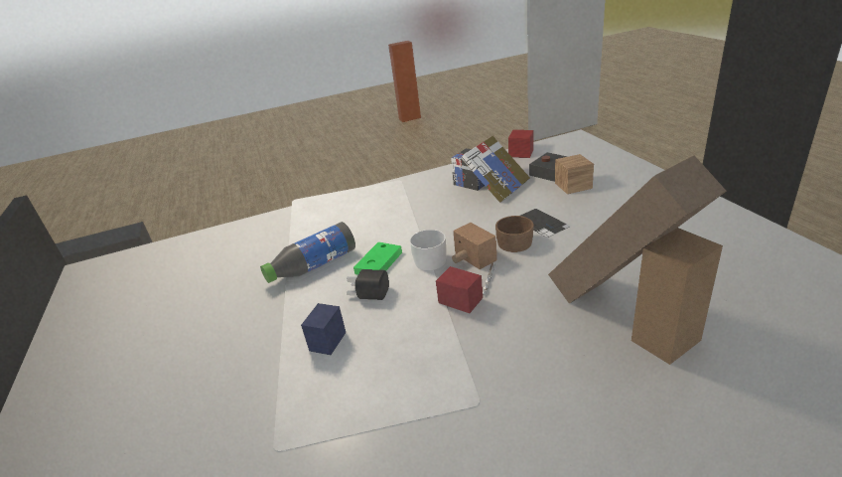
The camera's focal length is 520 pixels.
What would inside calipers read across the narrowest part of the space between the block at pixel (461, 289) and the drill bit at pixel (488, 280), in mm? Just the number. 5
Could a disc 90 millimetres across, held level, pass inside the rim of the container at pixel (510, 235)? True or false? False.
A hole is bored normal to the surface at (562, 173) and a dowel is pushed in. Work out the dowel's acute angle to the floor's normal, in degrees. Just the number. 89
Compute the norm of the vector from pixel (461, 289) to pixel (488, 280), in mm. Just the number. 83
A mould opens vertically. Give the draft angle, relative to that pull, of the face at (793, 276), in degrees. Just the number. 90
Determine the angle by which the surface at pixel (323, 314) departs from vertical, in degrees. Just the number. 90
